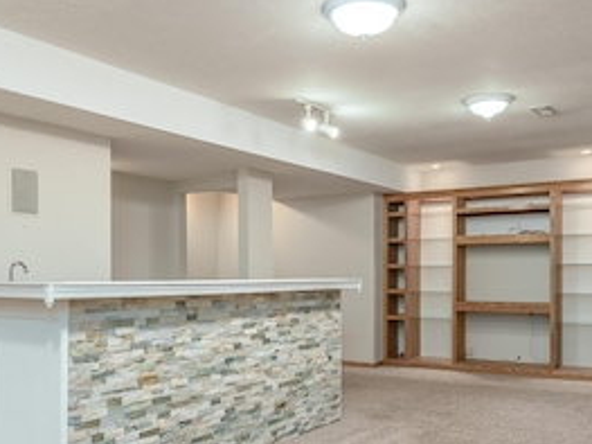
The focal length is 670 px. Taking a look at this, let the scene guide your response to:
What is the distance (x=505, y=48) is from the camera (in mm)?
3876

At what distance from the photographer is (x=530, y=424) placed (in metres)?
4.63

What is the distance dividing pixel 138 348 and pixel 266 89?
217 cm

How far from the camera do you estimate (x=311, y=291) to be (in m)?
4.46

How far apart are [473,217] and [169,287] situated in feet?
17.3

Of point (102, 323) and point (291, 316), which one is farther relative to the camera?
point (291, 316)

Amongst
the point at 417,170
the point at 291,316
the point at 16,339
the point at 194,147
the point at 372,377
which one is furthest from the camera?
the point at 417,170

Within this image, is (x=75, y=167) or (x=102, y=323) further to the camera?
(x=75, y=167)

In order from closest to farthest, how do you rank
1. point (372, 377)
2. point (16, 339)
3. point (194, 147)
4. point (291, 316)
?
1. point (16, 339)
2. point (291, 316)
3. point (194, 147)
4. point (372, 377)

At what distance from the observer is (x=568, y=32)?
12.0 feet

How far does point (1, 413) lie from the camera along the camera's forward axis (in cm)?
302

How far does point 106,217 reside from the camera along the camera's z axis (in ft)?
15.4

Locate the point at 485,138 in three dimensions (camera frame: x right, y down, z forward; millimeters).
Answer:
(1740, -747, 6339)

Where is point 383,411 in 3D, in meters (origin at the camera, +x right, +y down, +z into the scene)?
(0.68, 1.48, 5.10)

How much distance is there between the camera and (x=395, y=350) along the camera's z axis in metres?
7.98

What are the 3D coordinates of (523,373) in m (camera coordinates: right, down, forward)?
(2.34, 1.58, 6.89)

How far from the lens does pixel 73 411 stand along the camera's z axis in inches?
111

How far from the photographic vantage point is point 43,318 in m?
2.85

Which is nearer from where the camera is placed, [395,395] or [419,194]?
[395,395]

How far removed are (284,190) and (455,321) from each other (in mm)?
2431

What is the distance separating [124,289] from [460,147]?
183 inches

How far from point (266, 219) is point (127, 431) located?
3.70m

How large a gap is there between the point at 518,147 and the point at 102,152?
4.11m
